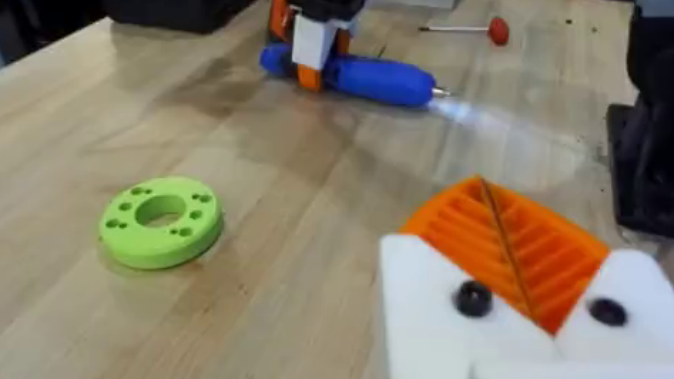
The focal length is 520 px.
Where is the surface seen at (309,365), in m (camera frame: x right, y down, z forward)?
(-0.016, 0.108, 0.321)

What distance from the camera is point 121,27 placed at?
2.447ft

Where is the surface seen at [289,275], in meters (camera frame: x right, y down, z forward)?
(-0.034, 0.062, 0.378)

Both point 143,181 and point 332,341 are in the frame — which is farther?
point 143,181

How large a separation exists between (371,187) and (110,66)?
1.284ft

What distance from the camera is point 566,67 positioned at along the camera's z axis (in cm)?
64.4

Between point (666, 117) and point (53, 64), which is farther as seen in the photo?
point (53, 64)

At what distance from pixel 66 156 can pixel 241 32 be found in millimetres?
326

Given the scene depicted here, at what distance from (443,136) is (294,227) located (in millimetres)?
196

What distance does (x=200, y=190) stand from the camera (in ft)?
1.383

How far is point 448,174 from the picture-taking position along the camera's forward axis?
1.544ft

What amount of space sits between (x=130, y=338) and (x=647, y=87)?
41.7 cm

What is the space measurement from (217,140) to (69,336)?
0.766 feet

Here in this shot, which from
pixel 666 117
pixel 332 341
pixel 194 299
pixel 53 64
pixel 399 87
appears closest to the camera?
pixel 332 341

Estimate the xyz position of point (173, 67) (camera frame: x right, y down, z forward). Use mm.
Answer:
(-201, -150, 643)

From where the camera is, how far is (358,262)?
38.8cm

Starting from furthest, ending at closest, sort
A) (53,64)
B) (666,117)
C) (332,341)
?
(53,64) > (666,117) > (332,341)

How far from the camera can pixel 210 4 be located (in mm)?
707

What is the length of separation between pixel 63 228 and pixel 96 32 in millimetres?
419

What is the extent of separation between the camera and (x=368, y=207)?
0.436 meters

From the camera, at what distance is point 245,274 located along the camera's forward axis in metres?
0.380

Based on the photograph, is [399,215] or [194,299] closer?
[194,299]

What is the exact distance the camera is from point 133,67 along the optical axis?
2.109 feet
